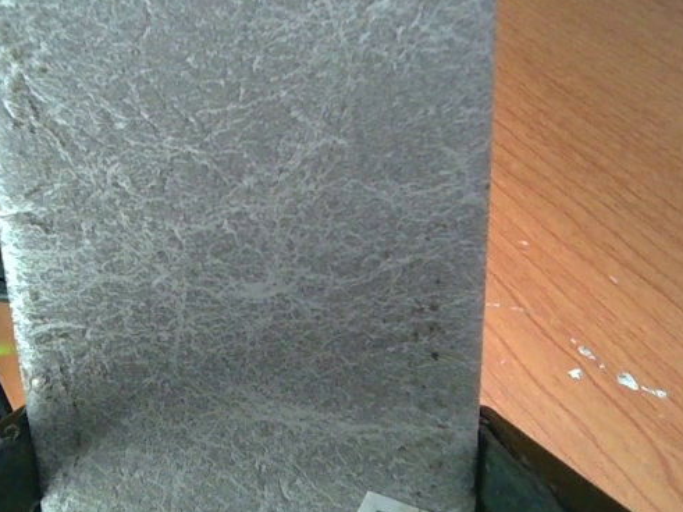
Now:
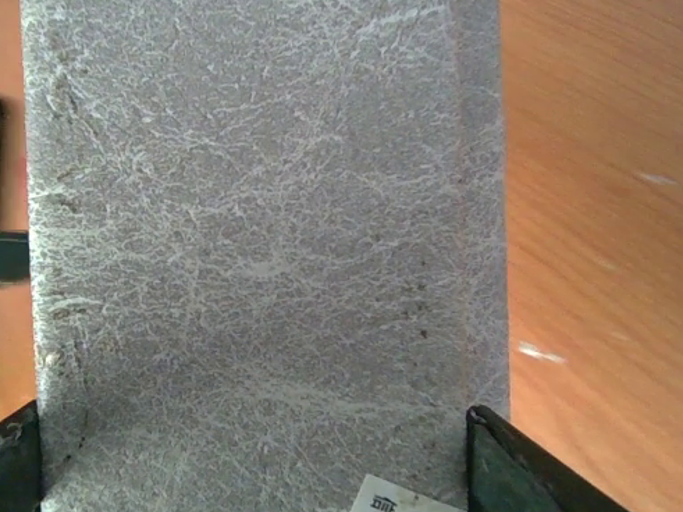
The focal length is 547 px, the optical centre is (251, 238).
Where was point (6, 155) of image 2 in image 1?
hidden
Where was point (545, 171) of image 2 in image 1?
[666, 184]
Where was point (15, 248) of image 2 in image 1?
hidden
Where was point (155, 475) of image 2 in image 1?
moved
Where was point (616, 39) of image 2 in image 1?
out of view
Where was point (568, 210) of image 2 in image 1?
out of view
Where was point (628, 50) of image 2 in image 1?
out of view
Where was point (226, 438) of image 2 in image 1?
moved
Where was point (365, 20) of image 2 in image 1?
moved
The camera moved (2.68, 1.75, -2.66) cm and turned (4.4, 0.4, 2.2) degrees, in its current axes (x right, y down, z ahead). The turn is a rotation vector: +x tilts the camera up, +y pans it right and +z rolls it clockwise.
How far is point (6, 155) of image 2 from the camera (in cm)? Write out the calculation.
Match in image 1: hidden, so can't triangulate
Estimated depth: about 20.2 cm
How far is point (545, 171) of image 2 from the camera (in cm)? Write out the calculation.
Match in image 1: (666, 184)
Lens distortion: too large to triangulate
Estimated depth: about 22.4 cm
